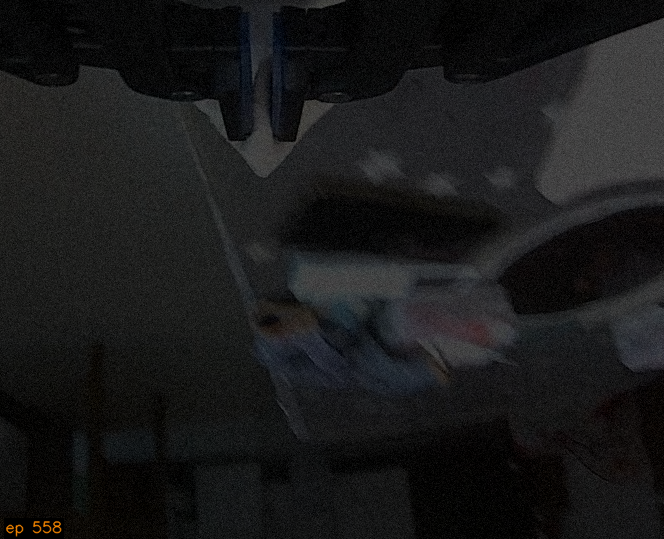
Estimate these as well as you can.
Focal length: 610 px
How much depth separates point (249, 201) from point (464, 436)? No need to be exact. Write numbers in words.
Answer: Four hundred three centimetres
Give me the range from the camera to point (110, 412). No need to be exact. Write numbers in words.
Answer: Three hundred thirteen centimetres
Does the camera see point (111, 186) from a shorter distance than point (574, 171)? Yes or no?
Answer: No
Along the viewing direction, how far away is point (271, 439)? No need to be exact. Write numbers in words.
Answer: Four hundred nine centimetres
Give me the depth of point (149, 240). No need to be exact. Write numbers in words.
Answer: One hundred seventy centimetres
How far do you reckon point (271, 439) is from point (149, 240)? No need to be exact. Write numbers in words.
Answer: Two hundred seventy centimetres
